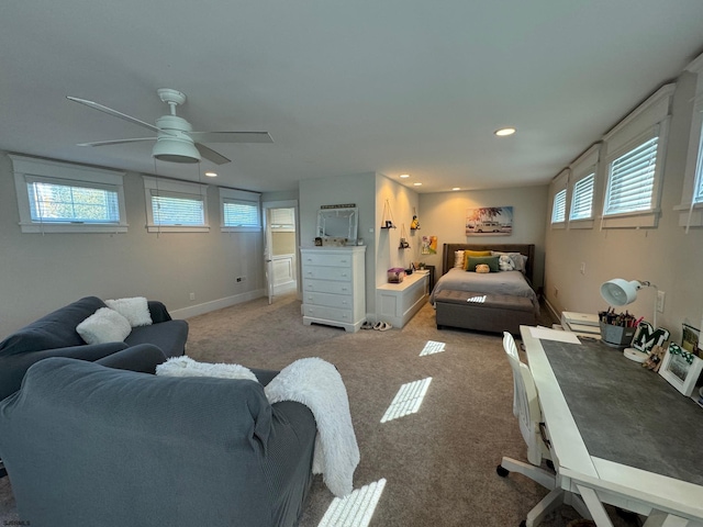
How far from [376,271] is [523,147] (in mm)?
2397

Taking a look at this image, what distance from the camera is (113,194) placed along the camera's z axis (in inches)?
152

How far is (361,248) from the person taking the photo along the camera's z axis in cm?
416

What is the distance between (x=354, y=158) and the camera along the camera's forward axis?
10.7 ft

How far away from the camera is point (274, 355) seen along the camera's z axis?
3293 mm

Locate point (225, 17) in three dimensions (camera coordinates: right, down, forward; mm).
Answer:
(-501, -983, 1103)

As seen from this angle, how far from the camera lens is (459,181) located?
4844mm

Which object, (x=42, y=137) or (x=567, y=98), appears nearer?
(x=567, y=98)

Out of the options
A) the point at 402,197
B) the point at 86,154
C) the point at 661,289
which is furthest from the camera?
the point at 402,197

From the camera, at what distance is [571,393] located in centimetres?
123

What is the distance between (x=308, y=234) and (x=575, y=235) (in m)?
3.70

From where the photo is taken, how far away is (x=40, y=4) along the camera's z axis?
1.04 m

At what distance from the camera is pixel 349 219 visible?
425cm

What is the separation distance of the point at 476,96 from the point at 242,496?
2324 mm

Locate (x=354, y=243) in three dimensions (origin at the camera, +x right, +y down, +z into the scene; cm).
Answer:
(4, -31, 422)

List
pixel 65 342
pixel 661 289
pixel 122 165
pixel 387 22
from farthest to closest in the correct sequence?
pixel 122 165
pixel 65 342
pixel 661 289
pixel 387 22

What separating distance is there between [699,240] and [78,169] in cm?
565

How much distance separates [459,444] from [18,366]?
260 cm

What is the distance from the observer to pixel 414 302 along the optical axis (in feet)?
15.7

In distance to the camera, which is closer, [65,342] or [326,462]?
[326,462]

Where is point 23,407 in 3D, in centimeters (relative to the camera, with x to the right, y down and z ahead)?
(-120, 53, 101)

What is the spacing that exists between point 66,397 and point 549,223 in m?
6.20

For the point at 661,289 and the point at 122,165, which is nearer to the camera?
the point at 661,289
